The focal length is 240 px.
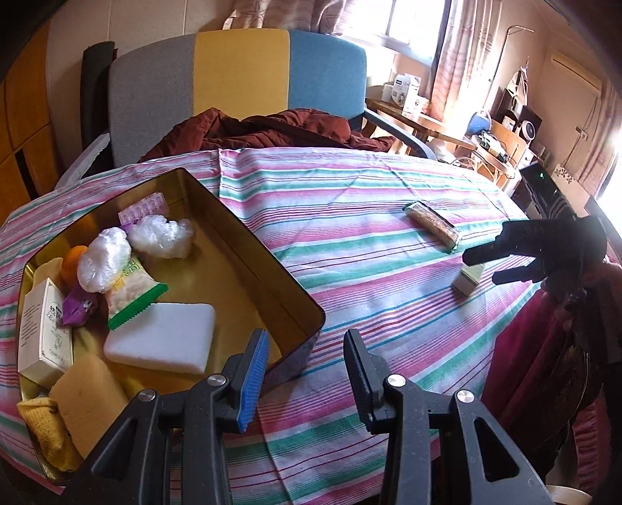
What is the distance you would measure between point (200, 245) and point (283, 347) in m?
0.149

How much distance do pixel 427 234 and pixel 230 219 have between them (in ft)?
0.931

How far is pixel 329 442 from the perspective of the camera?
14.6 cm

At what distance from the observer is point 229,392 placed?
0.072 meters

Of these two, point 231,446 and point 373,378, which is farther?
point 231,446

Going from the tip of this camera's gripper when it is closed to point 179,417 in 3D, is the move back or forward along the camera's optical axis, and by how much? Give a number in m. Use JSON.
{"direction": "back", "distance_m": 0.069}

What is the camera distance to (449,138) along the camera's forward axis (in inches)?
35.09

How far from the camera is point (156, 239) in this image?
20.2 cm

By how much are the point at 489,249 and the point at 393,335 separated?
135 millimetres

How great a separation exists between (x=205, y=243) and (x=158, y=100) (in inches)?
33.26

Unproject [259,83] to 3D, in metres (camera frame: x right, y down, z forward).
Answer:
(-0.179, -0.732, 0.704)

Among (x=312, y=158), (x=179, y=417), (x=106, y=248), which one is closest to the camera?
(x=179, y=417)

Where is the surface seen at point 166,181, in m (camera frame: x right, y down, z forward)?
(-0.182, -0.119, 0.260)

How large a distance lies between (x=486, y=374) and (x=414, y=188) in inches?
14.57

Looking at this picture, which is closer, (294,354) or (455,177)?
(294,354)

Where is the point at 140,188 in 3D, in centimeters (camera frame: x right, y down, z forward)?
(-21.2, -10.6, 23.9)

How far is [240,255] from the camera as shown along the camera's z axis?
24.2cm

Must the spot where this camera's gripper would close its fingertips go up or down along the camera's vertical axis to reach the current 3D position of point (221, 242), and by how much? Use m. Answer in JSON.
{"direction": "up", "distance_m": 0.067}

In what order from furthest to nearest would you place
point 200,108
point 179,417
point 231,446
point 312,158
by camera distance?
point 200,108 → point 312,158 → point 231,446 → point 179,417

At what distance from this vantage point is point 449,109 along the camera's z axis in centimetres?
110.1

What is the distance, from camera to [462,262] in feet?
0.996

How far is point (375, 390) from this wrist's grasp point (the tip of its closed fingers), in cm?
6.5

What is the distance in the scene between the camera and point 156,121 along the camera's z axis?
0.658 m

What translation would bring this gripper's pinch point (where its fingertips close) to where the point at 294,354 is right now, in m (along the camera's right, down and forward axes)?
(-0.007, 0.018, 0.015)

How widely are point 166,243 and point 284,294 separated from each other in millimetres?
131

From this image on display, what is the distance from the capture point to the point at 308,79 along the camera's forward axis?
74.6 centimetres

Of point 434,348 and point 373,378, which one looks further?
point 434,348
